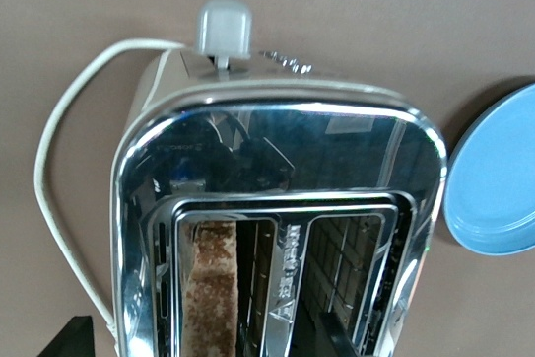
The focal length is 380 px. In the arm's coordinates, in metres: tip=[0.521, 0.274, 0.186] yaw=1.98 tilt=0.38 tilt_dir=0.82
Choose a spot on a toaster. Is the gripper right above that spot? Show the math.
Toaster: pixel (278, 234)
Where the gripper would land: (207, 323)
Gap right in the image ~ 0.034 m
Gap up in the image ~ 0.031 m
Image right, in the arm's axes = (cos(yaw), sin(yaw)) = (cos(1.98), sin(1.98)) = (-0.398, 0.917)
Image up, in the arm's axes = (-sin(yaw), cos(yaw)) = (-0.917, -0.398)
Move = gap right * image right + gap up * image up = 0.034 * (-0.398, 0.917) + 0.031 * (-0.917, -0.398) = (-0.042, 0.019) m
New position = tip + move = (0.521, 0.274) + (-0.042, 0.019) = (0.479, 0.293) m
Length of the move = sqrt((-0.042)**2 + 0.019**2) = 0.046 m
Lined up (within 0.02 m)? 0.046 >= 0.02, so no
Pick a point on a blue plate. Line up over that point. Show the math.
Blue plate: pixel (500, 184)
Where the gripper would land: (207, 323)
Gap right in the image ~ 0.336 m
Gap up in the image ~ -0.057 m, ignoring height (the point only appears above the landing spot because of the viewpoint)
Image right, in the arm's axes = (cos(yaw), sin(yaw)) = (cos(1.98), sin(1.98)) = (-0.398, 0.917)
Image up, in the arm's axes = (-sin(yaw), cos(yaw)) = (-0.917, -0.398)
Move = gap right * image right + gap up * image up = 0.336 * (-0.398, 0.917) + (-0.057) * (-0.917, -0.398) = (-0.081, 0.331) m
New position = tip + move = (0.521, 0.274) + (-0.081, 0.331) = (0.440, 0.605) m
Length of the move = sqrt((-0.081)**2 + 0.331**2) = 0.341 m
Lined up already (within 0.02 m)? 0.341 >= 0.02, so no
